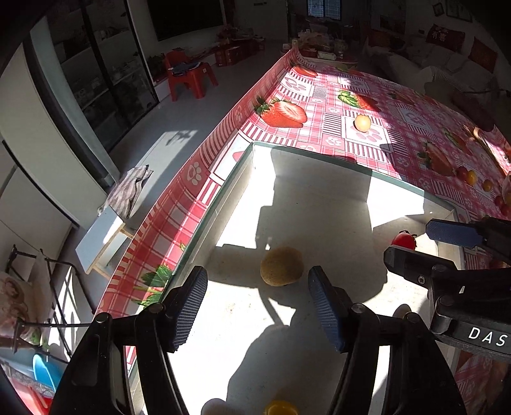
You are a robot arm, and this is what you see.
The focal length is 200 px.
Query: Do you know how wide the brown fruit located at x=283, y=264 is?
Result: 3 cm.
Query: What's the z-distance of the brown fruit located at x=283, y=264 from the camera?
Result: 12 cm.
